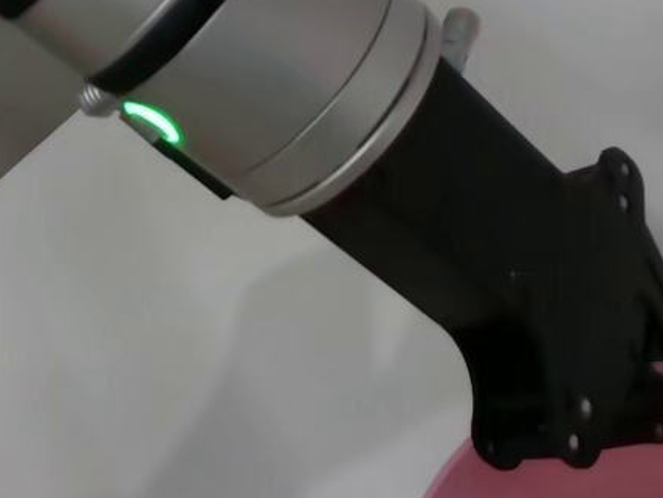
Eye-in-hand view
Q1. Has the surface at x=132, y=438 got more than 26 cm of space between it and the camera? Return a boolean.
A1. true

Q2. depth of the surface at x=395, y=230
Measure in centimetres. Leave out the unit.
A2. 23.6

Q3. Need depth of the surface at x=248, y=70 from the camera. Measure in centimetres. Leave out the unit.
A3. 19.7

Q4. What's the range from the camera to the surface at x=519, y=194? Measure in centimetres. Leave out the unit.
A4. 24.9

